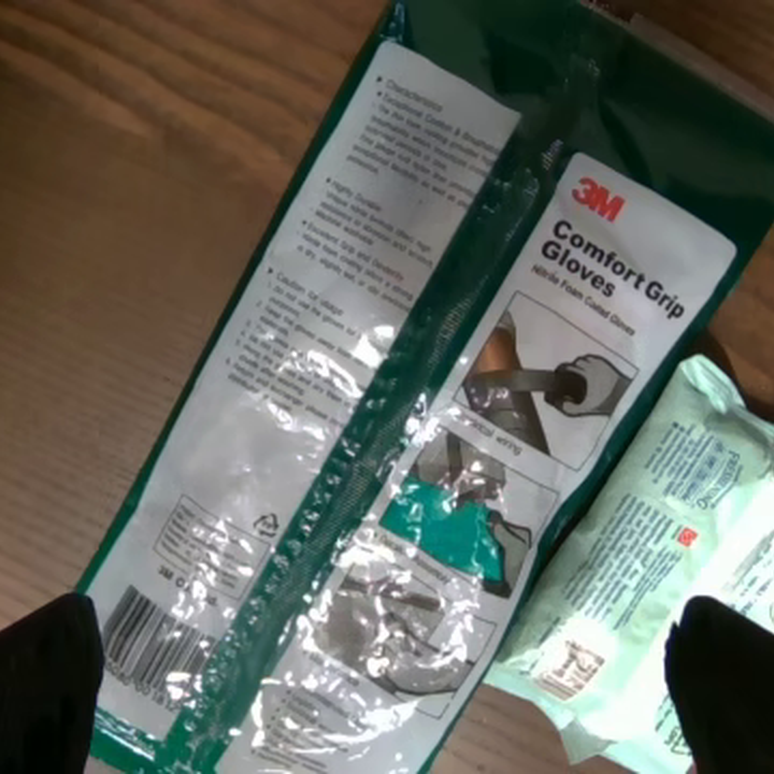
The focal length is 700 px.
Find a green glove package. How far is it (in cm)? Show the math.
Pixel: (534, 201)
Edges: (229, 307), (570, 518)
Apparent size = √((570 − 229)² + (518 − 307)²) = 401 px
Actual size ≈ 12.9 cm
Distance from the camera = focal length × actual size ÷ apparent size = 700 × 12.9 ÷ 401 = 22.5 cm
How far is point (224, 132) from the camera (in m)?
0.229
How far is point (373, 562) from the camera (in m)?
0.227
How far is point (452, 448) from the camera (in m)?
0.219
